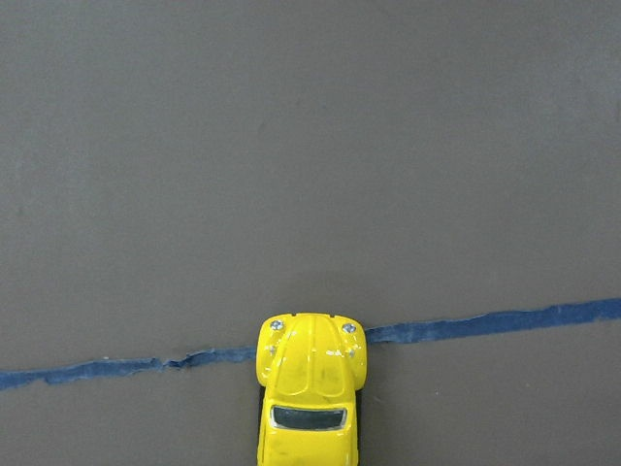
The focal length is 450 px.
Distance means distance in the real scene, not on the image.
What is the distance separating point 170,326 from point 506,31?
0.221 m

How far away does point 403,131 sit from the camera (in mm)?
222

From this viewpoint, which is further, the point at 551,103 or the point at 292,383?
the point at 551,103

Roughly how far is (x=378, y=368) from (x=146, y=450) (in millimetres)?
117

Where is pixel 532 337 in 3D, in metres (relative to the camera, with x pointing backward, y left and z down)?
(-0.213, -0.104, 0.048)

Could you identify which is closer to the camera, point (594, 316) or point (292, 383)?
point (292, 383)

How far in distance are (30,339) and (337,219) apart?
160 mm

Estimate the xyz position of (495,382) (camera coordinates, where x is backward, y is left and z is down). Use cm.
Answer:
(-21.2, -8.7, 6.9)

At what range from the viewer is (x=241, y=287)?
218mm

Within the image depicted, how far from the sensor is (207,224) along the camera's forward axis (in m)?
0.221

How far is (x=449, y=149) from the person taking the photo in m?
0.221

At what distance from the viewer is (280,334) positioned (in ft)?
0.643

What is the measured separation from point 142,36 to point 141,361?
16.3cm

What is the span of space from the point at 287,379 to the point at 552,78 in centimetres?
19.2

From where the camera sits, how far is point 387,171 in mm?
221

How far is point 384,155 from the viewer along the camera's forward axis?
222 millimetres

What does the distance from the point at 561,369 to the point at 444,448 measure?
6.6 cm

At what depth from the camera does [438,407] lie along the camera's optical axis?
0.694 feet

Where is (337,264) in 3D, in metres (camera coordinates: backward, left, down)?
(-0.218, -0.013, 0.014)

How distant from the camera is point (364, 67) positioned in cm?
22.5
